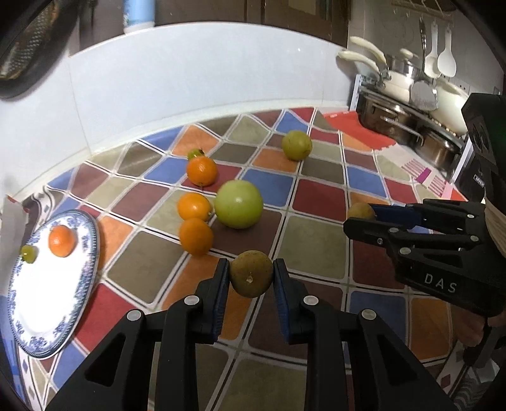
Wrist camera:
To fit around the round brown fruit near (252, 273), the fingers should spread 2.3 centimeters.
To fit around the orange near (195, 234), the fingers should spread 3.0 centimeters.
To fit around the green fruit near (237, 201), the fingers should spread 4.6 centimeters.
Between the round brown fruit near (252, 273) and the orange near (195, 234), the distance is 7.9 centimeters.
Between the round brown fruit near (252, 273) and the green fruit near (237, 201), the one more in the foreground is the round brown fruit.
